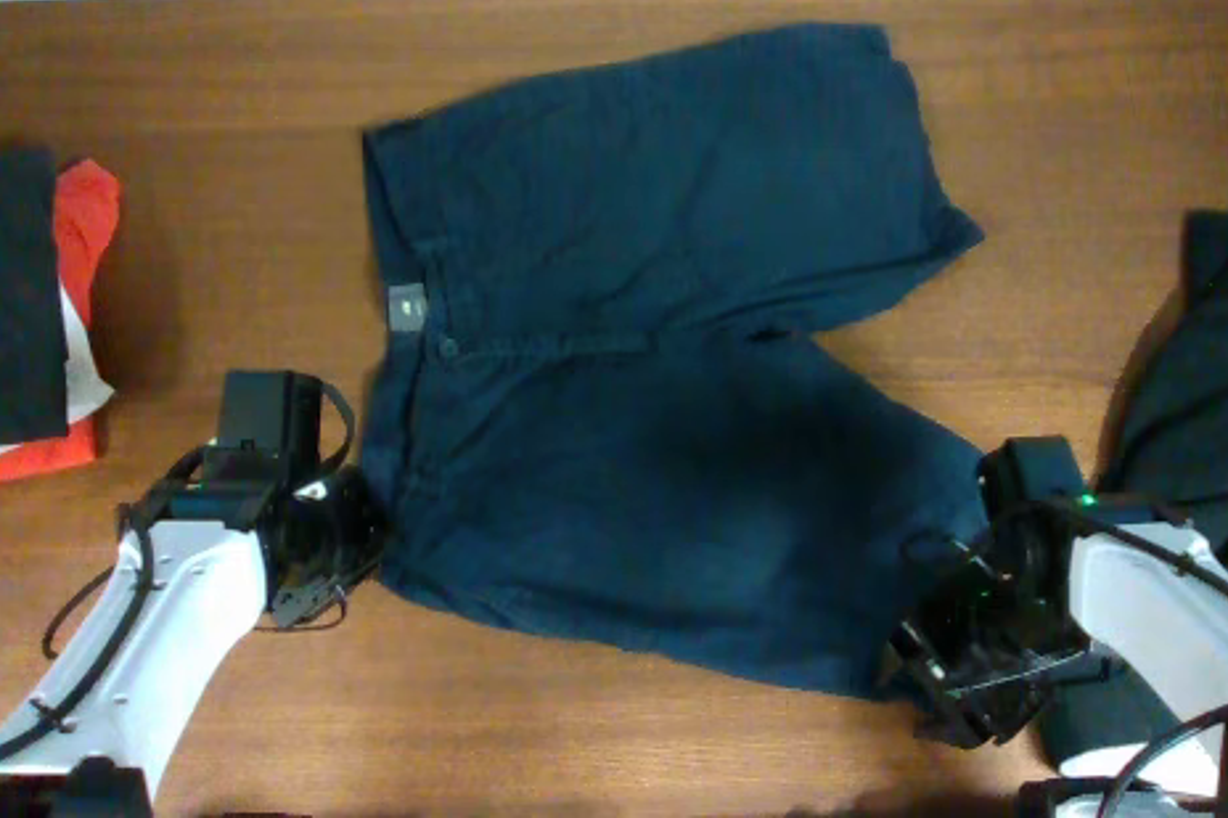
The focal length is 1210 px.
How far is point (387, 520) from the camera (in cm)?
80.1
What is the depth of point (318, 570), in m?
0.745
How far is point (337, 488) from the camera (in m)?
0.811
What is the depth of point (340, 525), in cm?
77.8
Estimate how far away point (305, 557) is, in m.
0.668
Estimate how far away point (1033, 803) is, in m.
0.717
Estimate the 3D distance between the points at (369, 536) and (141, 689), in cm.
30.9
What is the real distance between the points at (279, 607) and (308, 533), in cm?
15.2
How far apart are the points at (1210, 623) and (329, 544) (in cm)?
49.1
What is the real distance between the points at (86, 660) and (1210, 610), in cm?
49.2
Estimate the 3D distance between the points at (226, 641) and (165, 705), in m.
0.075
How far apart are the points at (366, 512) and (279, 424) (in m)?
0.128
